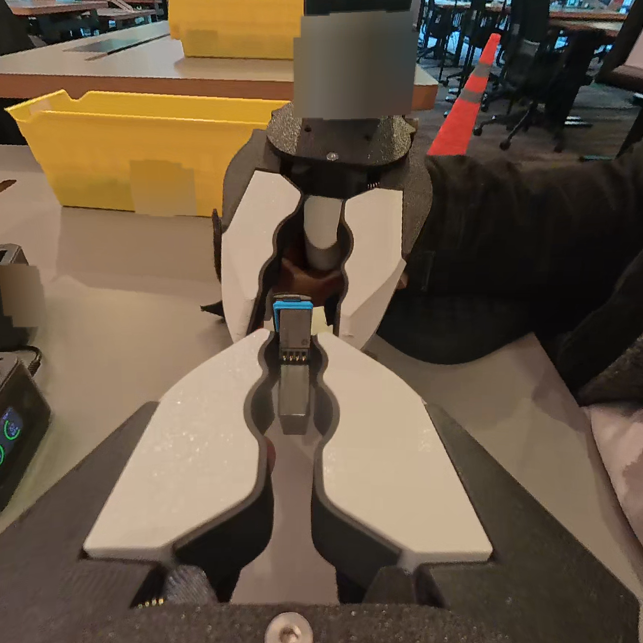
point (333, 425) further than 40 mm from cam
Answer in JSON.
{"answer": true}
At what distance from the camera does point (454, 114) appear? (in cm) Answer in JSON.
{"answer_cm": 238.3}
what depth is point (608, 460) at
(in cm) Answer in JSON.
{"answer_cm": 22.6}
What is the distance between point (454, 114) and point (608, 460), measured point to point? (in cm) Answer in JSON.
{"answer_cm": 252.2}
